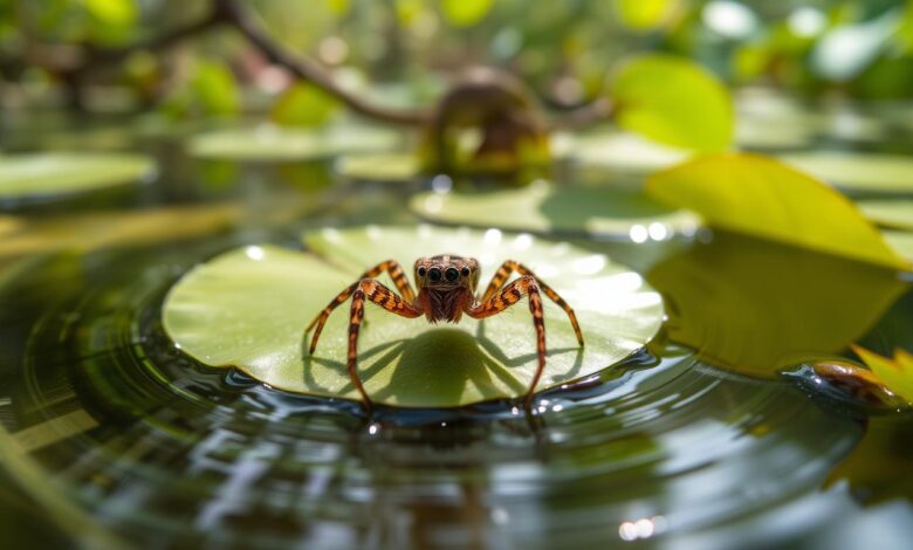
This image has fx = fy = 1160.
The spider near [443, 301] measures 1.0 in across.
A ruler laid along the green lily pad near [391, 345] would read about 2.1 in.
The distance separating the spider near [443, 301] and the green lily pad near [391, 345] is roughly 0.3 in.
